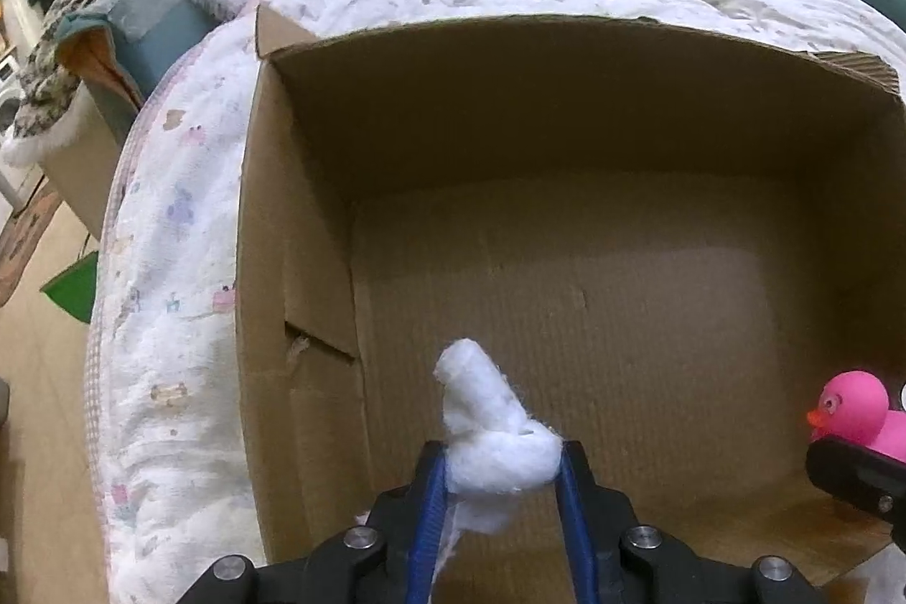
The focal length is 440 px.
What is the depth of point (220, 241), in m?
0.237
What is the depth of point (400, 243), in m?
0.201
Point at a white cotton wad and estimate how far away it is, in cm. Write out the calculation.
Position in the image: (501, 452)
Opposite edges: (446, 457), (560, 457)
Span in the image = 560 − 446 = 114 px
Physical span ≈ 2.8 cm
Distance from the camera = focal length × physical span / span in the image = 440 × 2.8 / 114 = 10.8 cm
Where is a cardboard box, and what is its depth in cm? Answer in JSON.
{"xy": [673, 225], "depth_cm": 21.2}
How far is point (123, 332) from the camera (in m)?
0.191
